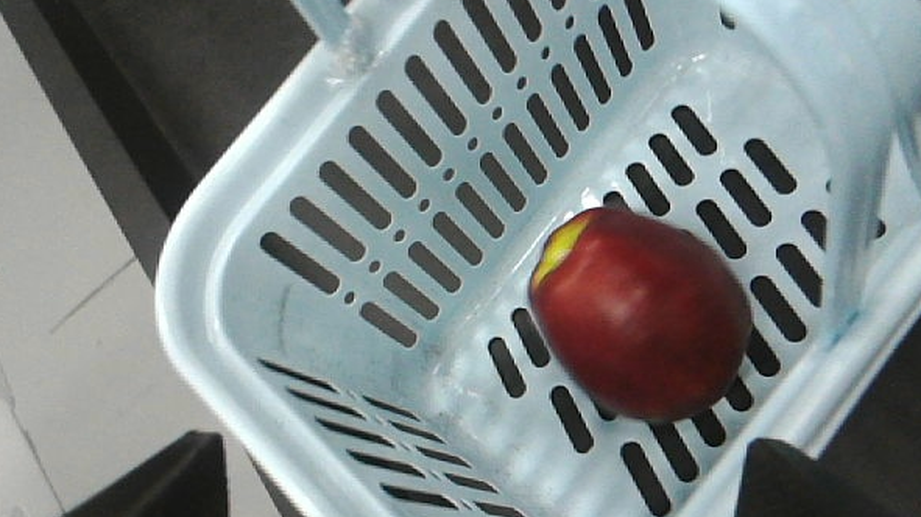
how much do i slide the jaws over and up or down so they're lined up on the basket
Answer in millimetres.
120 mm right; 31 mm up.
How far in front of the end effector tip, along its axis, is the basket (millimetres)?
~251 mm.
